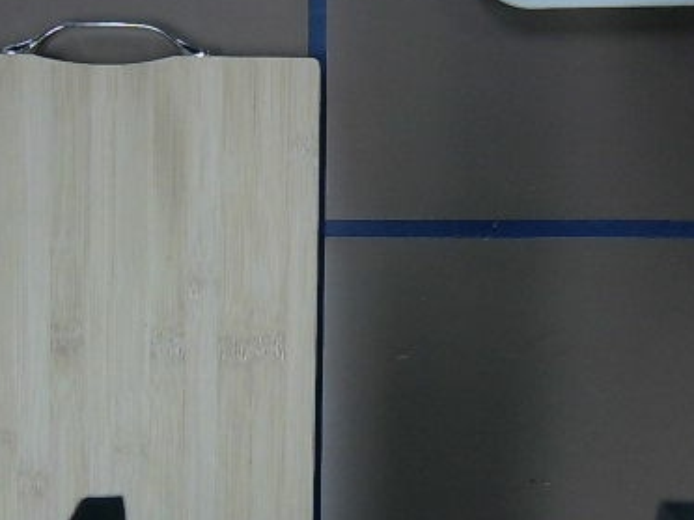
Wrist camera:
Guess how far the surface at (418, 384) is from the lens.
50 cm
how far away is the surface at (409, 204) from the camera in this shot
49 cm
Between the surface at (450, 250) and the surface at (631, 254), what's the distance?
10 cm
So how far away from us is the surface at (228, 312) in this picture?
49 cm
